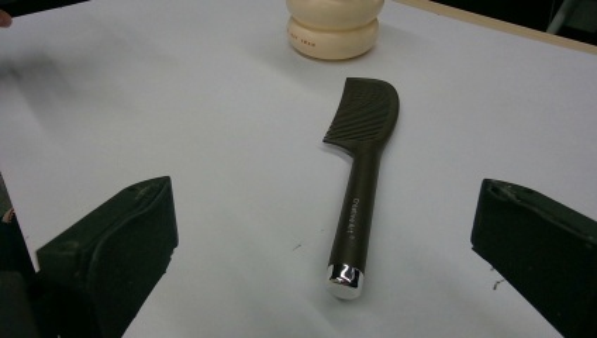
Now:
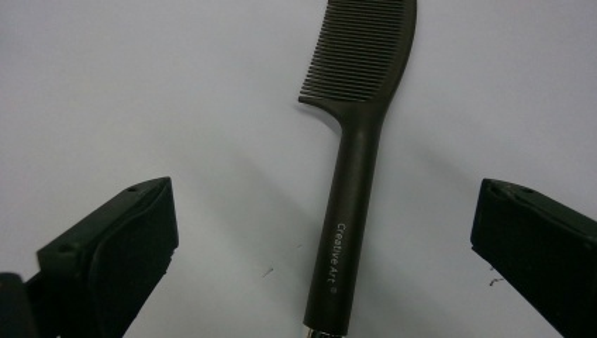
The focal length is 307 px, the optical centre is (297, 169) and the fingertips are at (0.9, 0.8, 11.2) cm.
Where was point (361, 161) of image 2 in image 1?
[367, 169]
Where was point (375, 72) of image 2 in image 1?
[373, 126]
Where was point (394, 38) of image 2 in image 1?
[387, 108]
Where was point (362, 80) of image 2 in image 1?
[366, 129]
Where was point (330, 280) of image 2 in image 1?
[349, 232]
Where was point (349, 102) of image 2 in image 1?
[357, 140]
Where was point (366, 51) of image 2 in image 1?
[367, 116]
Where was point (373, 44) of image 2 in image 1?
[372, 112]
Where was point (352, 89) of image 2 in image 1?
[359, 133]
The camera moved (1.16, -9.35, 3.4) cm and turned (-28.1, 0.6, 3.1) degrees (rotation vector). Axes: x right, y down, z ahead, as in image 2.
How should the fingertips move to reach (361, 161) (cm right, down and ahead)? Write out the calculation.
Same point in image 1: (367, 169)
Lens distortion: small
Corrected for the turn = (367, 169) rotated by (28.1, -0.6, -3.1) degrees = (368, 1)
Parallax in y = 1 - 161 = -160 px
Pixels from centre = 1 - 169 = -168 px
Depth = (focal length * move down - pixels from centre * move ahead) / parallax = (307 * (-9.35) - (-168) * 3.4) / (-160) = (-2870.45 - (-571.2)) / (-160) = -2299.25 / (-160) = 14.4 cm
Right of the camera = (x - centre x) * depth / focal length = (361 - 297) * 14.4 / 307 = 3.0 cm
Down from the camera = (y - centre y) * depth / focal length = (161 - 169) * 14.4 / 307 = -0.4 cm
Offset = (right, down, depth) - fingertips = (3.0, -0.4, 14.4) - (0.9, 0.8, 11.2) = (2.1, -1.2, 3.2) cm
Between the fingers? no
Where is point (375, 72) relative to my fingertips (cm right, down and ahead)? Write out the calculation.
Same point in image 1: (373, 126)
Lens distortion: small
Corrected for the turn = (373, 126) rotated by (28.1, -0.6, -3.1) degrees = (379, -60)
Parallax in y = -60 - 72 = -132 px
Pixels from centre = -60 - 169 = -229 px
Depth = (focal length * move down - pixels from centre * move ahead) / parallax = (307 * (-9.35) - (-229) * 3.4) / (-132) = (-2870.45 - (-778.6)) / (-132) = -2091.85 / (-132) = 15.8 cm
Right of the camera = (x - centre x) * depth / focal length = (375 - 297) * 15.8 / 307 = 4.0 cm
Down from the camera = (y - centre y) * depth / focal length = (72 - 169) * 15.8 / 307 = -5.0 cm
Offset = (right, down, depth) - fingertips = (4.0, -5.0, 15.8) - (0.9, 0.8, 11.2) = (3.1, -5.8, 4.6) cm
Between the fingers? no
